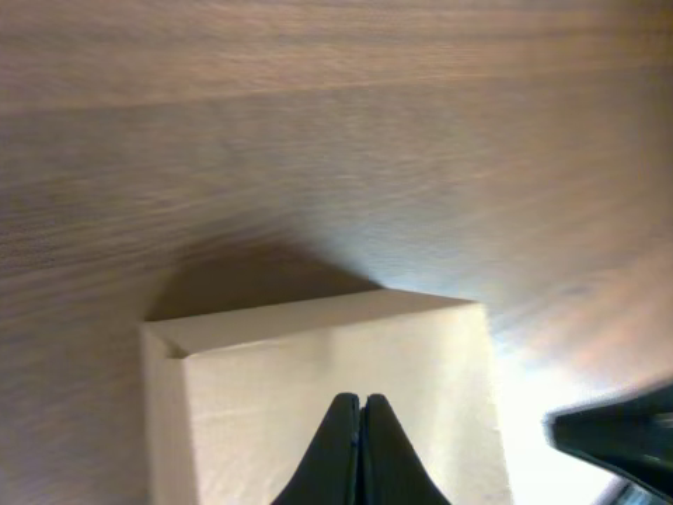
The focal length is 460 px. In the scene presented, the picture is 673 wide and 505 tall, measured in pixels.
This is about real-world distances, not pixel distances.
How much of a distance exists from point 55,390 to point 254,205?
0.522 feet

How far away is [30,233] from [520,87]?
461 millimetres

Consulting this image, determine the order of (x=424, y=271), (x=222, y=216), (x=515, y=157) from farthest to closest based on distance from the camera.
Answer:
1. (x=515, y=157)
2. (x=424, y=271)
3. (x=222, y=216)

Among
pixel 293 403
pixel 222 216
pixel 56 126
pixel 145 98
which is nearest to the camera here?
pixel 293 403

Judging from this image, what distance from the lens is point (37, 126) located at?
25.6 cm

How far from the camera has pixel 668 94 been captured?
688 millimetres

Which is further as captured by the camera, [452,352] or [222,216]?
[222,216]

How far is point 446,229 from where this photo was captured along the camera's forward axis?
424 mm

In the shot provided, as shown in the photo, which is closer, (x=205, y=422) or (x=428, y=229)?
(x=205, y=422)

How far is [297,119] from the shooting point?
0.338 meters

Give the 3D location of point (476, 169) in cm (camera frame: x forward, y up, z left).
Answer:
(44.4, 8.3, -13.9)

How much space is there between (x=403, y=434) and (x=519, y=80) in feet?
1.630

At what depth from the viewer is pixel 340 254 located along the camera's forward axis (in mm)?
360

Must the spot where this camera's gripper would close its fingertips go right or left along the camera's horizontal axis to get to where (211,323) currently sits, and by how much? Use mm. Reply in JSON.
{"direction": "left", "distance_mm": 80}

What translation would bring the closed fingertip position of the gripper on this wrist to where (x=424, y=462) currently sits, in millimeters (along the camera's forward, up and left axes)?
(163, -87, -44)

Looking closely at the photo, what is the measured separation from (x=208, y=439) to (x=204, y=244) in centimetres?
13.6

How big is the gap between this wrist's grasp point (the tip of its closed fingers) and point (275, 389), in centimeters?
13.8

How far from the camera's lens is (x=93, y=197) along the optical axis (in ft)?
0.886

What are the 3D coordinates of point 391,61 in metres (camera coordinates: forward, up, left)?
(0.384, 0.163, -0.048)

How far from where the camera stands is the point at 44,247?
0.847 ft

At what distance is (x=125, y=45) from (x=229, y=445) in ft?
0.765

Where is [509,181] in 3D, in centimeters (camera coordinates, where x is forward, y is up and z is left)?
(47.4, 7.6, -18.5)

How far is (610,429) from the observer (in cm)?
17.8

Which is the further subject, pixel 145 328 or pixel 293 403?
pixel 145 328

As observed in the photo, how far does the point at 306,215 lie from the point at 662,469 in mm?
258

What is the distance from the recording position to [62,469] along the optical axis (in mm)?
264

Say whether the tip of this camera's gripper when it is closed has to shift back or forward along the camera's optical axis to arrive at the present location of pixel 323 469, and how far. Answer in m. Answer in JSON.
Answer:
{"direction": "back", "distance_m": 0.032}
